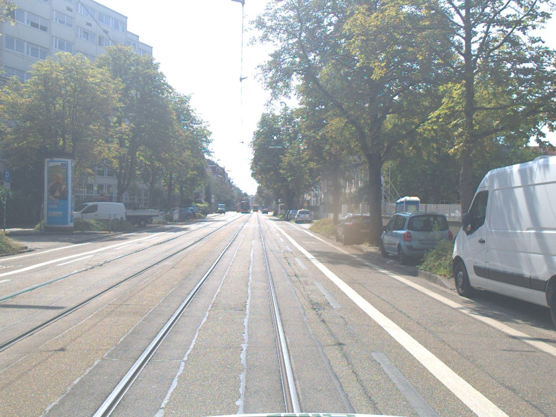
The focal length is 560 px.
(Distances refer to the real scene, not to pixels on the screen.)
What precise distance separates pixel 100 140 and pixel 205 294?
27.8m

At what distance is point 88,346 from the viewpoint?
6187 millimetres

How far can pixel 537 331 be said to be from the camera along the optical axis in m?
7.96

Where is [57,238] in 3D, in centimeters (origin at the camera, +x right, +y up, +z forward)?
(-1059, -138, 2709)

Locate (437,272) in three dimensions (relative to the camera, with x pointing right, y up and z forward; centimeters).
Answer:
(392, -150, 1377)

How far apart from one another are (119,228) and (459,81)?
27052mm

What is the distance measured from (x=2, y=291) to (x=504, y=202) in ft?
29.5

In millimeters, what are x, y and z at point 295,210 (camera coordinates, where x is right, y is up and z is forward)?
(2371, -211, 74523)

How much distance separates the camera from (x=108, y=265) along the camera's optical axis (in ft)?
49.2

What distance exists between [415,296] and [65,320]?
6365mm

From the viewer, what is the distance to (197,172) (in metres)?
78.4

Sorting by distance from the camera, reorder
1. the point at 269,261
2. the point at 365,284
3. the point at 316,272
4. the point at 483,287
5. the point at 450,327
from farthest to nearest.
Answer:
1. the point at 269,261
2. the point at 316,272
3. the point at 365,284
4. the point at 483,287
5. the point at 450,327

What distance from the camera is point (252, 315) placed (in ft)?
26.6

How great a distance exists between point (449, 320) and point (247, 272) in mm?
6298

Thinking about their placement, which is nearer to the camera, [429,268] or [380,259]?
[429,268]

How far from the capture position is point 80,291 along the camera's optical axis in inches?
409

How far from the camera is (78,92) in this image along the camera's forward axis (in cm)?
3244

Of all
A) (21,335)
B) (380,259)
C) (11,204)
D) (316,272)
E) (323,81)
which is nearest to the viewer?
(21,335)

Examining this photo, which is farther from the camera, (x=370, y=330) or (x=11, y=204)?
(x=11, y=204)

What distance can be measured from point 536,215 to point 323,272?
21.5 ft

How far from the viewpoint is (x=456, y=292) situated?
469 inches

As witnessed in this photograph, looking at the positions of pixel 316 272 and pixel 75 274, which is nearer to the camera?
pixel 75 274

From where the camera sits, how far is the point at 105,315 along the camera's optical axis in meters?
8.01
